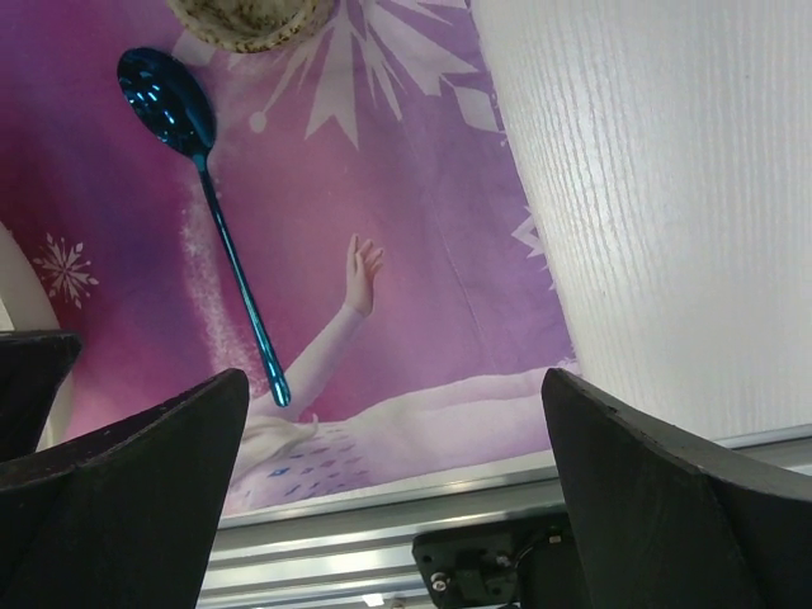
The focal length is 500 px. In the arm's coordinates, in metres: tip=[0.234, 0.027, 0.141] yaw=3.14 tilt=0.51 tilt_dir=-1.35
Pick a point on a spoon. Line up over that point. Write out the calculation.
Spoon: at (161, 91)
Where the gripper would land: (425, 260)
Offset right in the picture: about -0.125 m
Offset up in the picture: about 0.082 m
Picture right, in the arm's axes = (cos(yaw), sin(yaw)) = (cos(3.14), sin(3.14)) = (-1.000, 0.002)
Picture up, in the arm's axes = (-sin(yaw), cos(yaw)) = (-0.002, -1.000)
Move = offset right * picture right + offset up * picture up = -0.125 * (-1.000, 0.002) + 0.082 * (-0.002, -1.000) = (0.125, -0.082) m
Goal = tip + move = (0.234, 0.027) + (0.125, -0.082) = (0.359, -0.055) m
Distance to move = sqrt(0.125^2 + (-0.082)^2) = 0.149 m
Lined up before moving (within 0.02 m)? 0.149 >= 0.02, so no
